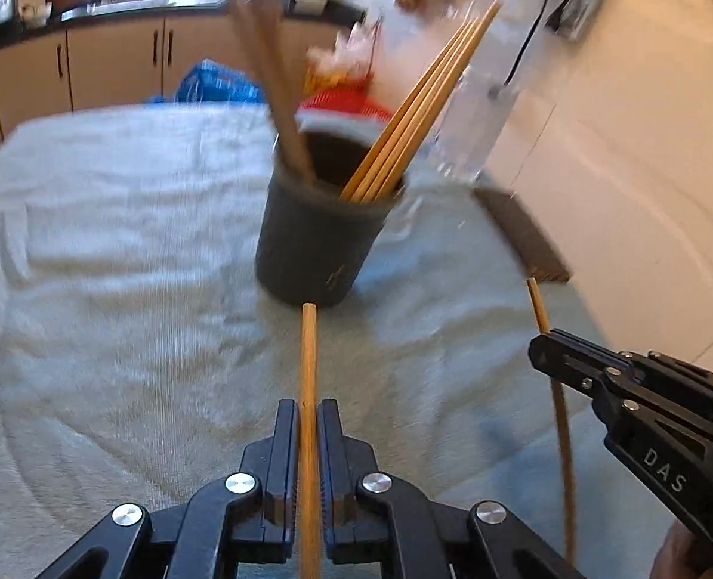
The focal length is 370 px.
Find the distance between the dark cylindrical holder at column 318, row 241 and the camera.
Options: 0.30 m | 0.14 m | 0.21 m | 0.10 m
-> 0.21 m
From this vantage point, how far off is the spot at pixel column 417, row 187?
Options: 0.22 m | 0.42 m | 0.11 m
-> 0.42 m
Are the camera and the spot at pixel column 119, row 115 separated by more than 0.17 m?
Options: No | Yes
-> Yes
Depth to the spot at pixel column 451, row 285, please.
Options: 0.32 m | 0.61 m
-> 0.32 m
